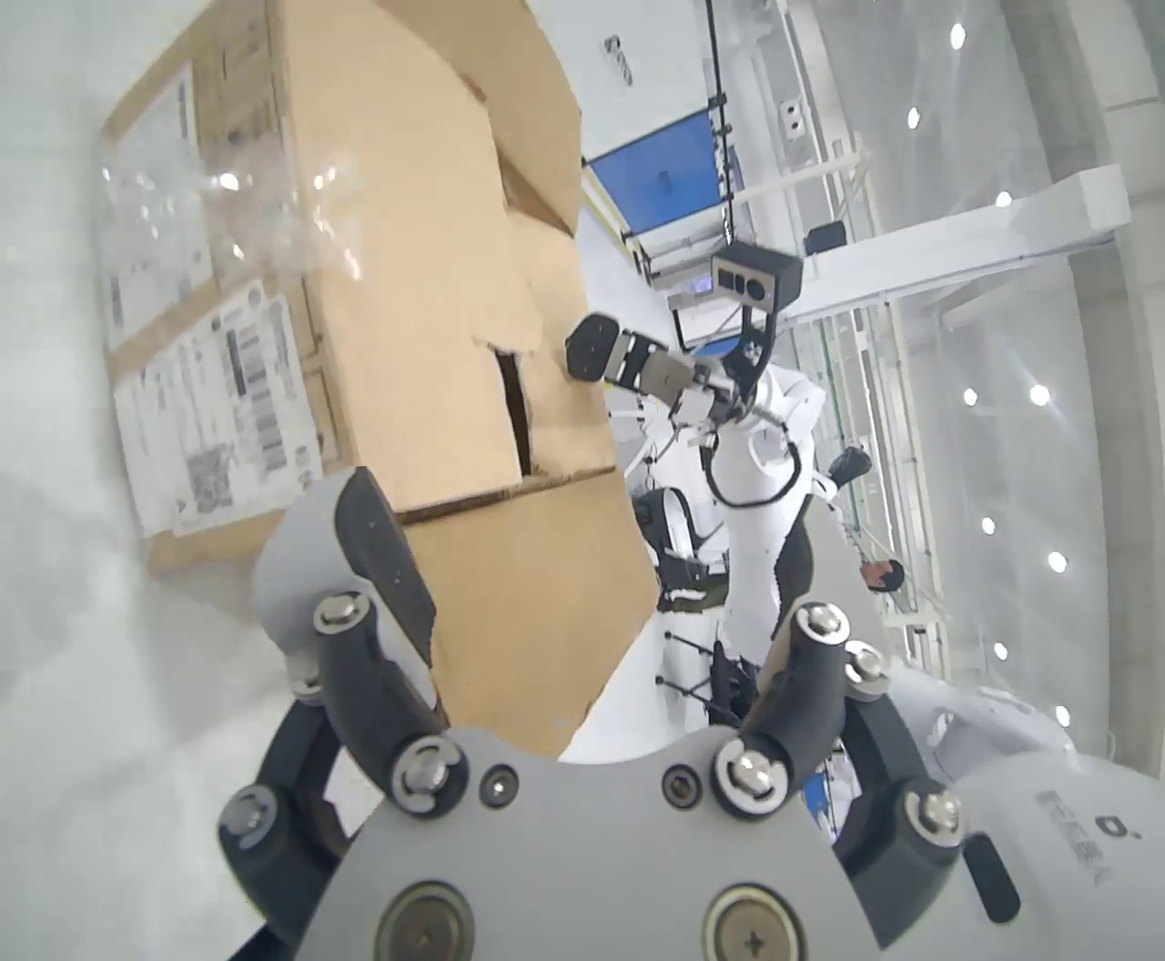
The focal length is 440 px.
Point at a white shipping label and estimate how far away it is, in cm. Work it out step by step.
Location: (216, 425)
Edge pixels: (194, 327), (237, 520)
Size in the image = √((237 - 194)² + (520 - 327)²) = 198 px
Actual size ≈ 8.1 cm
Distance = focal length × actual size / size in the image = 440 × 8.1 / 198 = 18.0 cm
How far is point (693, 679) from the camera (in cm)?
323.0
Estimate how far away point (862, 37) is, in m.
4.588
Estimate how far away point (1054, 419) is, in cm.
431.1
